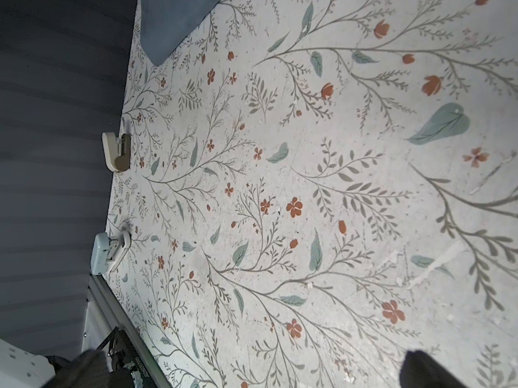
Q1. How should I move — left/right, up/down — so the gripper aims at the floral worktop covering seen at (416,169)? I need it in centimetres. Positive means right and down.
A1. [10.4, -1.4]

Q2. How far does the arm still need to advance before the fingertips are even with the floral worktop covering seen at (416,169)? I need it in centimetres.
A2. 11.5

